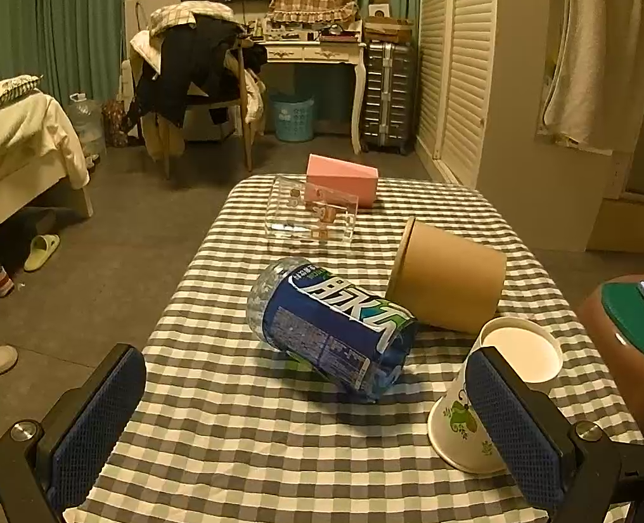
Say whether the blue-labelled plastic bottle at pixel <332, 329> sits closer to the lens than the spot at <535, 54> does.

Yes.

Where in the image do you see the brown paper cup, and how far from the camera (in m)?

<445, 275>, 0.3 metres

